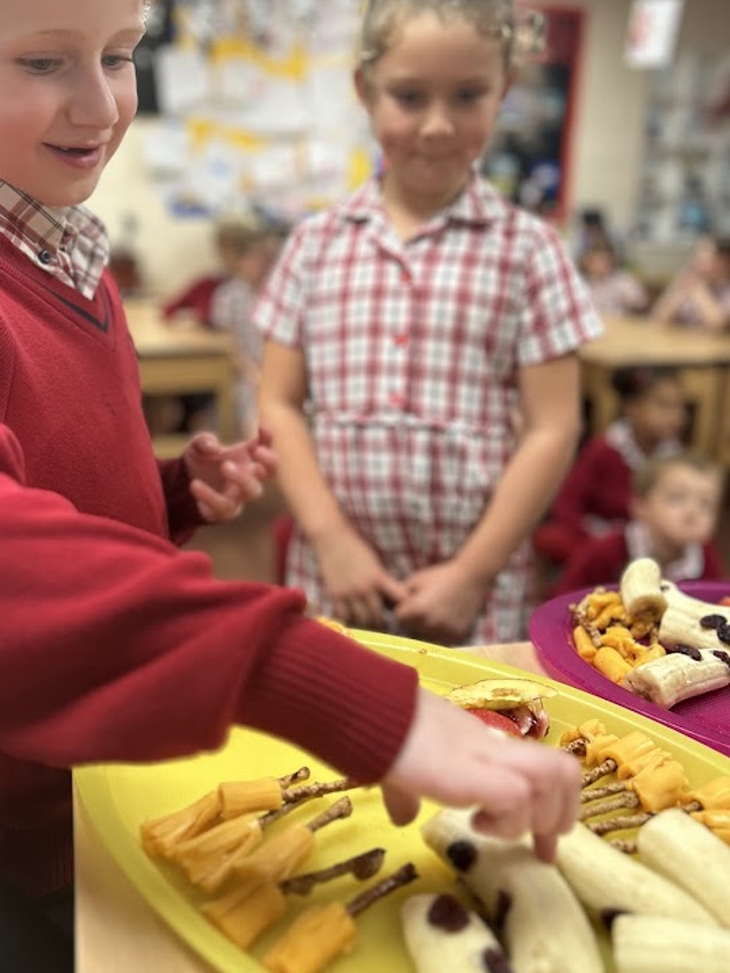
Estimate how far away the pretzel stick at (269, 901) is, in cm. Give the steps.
Edges: (224, 935), (380, 848)
Actual size: about 9.0 cm
Apparent size = sqrt((380 - 224)^2 + (935 - 848)^2) = 179 px
Focal length: about 950 px
Depth = focal length * actual size / apparent size = 950 * 9.0 / 179 = 47.8 cm
